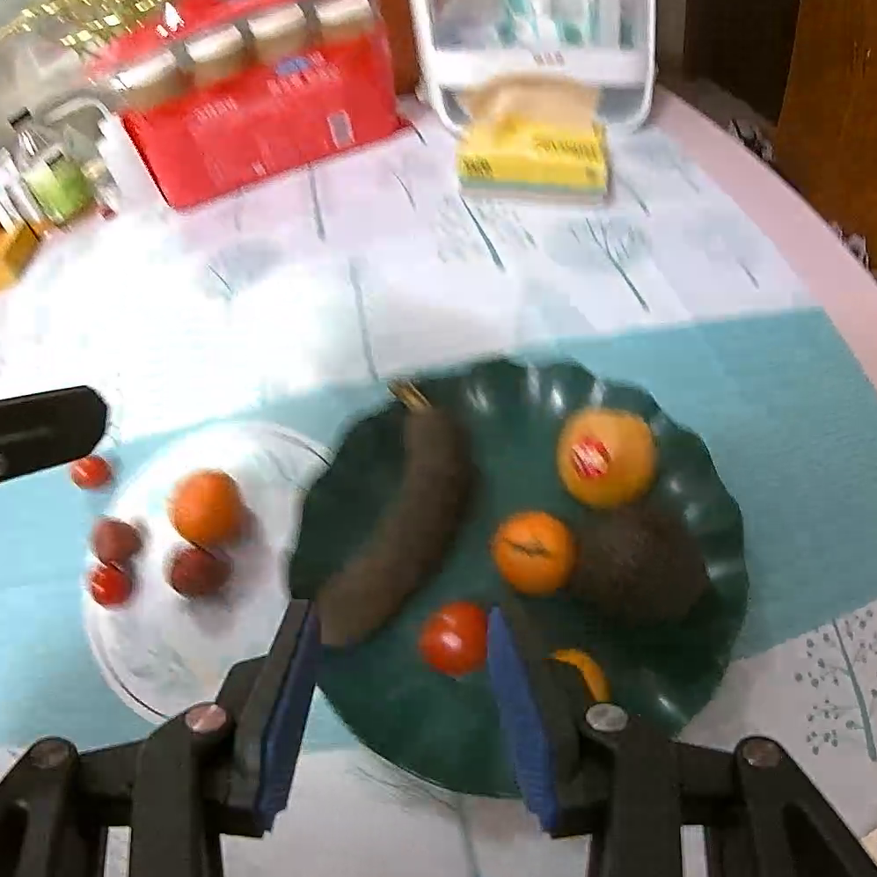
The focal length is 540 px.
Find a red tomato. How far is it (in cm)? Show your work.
Position in the image: (455, 638)
Endpoints: (452, 602), (452, 676)
Size in the image = 676 - 602 = 74 px
Physical size ~ 3.4 cm
Distance from the camera = focal length * physical size / size in the image = 540 * 3.4 / 74 = 24.8 cm
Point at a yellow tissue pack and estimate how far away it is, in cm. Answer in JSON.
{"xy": [534, 157], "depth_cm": 39.0}
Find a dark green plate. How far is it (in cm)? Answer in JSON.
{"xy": [710, 689], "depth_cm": 20.4}
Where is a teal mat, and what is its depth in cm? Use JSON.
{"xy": [842, 434], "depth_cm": 27.6}
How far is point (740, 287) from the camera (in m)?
0.35
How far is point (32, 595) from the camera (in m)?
0.31
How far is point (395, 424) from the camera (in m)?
0.30
